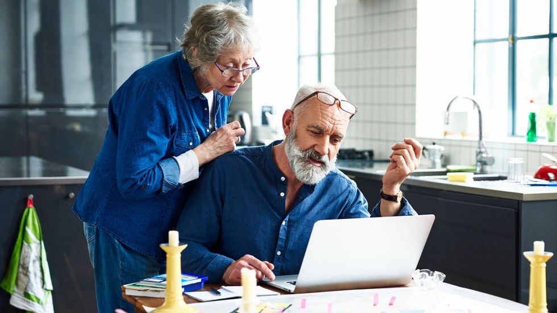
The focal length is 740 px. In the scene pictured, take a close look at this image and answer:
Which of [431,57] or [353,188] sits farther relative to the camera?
[431,57]

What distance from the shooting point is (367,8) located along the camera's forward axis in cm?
548

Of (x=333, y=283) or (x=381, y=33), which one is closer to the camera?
(x=333, y=283)

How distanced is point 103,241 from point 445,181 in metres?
2.09

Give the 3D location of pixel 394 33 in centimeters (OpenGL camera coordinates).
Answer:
(81, 86, -520)

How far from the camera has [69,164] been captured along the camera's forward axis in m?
5.50

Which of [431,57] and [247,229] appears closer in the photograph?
[247,229]

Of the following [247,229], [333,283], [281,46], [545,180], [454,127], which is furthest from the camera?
[281,46]

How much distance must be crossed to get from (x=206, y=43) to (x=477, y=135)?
3023mm

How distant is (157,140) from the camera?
2.10 meters

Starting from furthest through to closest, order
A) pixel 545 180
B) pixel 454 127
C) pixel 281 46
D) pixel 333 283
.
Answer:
pixel 281 46 → pixel 454 127 → pixel 545 180 → pixel 333 283

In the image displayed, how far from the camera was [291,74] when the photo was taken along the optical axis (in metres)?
7.88

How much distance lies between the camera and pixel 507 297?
3.40 m

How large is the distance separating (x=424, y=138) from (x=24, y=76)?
9.44 ft

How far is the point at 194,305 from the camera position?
5.45 feet

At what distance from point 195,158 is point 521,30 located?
10.6 feet

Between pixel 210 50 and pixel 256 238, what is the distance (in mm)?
558

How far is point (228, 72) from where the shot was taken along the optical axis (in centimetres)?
217

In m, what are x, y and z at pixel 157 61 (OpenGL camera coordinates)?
(-0.37, 0.29, -2.28)

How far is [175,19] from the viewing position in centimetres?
553

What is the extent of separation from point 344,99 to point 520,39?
293 cm

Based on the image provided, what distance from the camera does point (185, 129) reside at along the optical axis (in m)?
2.21

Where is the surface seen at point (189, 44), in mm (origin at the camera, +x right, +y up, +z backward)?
(-265, 336, -2217)
